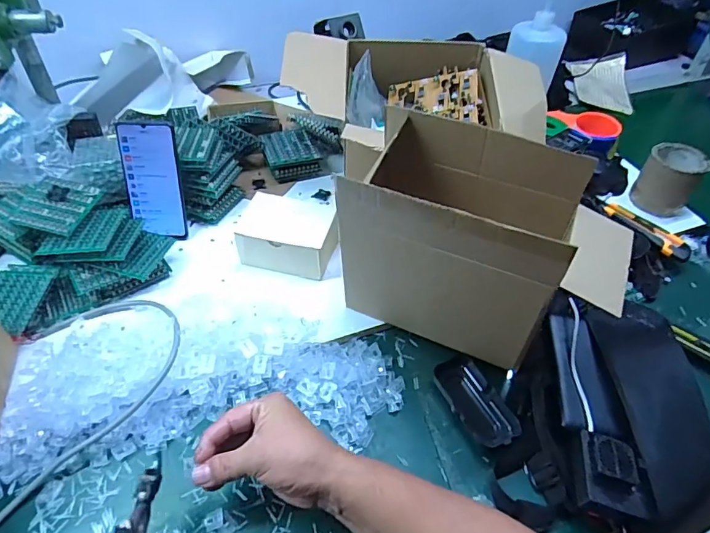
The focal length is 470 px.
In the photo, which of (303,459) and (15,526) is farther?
(15,526)

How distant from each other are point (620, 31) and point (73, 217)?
125.2 cm

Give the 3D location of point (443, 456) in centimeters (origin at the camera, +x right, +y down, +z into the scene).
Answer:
(9.5, 20.5, 50.3)

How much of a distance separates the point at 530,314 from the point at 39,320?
57.0 cm

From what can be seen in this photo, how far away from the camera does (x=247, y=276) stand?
64.9cm

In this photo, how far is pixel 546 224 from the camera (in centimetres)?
51.5

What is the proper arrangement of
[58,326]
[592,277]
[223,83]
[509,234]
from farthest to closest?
[223,83] > [58,326] > [592,277] > [509,234]

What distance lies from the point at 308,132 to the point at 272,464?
1.858 feet

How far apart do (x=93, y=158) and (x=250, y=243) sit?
263mm

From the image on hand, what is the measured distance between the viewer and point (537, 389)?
1.667ft

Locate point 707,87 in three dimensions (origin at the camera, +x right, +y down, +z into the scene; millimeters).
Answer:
(885, -449, 1172)

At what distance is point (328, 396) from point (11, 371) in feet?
1.178

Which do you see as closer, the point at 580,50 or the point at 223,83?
the point at 223,83

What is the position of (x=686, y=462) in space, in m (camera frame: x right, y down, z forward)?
(0.335, 0.198, 0.471)

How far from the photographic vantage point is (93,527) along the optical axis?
17.56 inches

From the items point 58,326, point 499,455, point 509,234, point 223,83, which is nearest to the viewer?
point 509,234

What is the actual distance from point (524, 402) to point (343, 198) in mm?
299

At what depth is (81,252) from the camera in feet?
1.886

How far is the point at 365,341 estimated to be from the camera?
58.6cm

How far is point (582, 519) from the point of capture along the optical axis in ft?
1.528

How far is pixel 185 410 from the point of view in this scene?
51.6 centimetres

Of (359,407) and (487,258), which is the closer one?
(487,258)

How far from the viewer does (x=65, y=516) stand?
451 mm
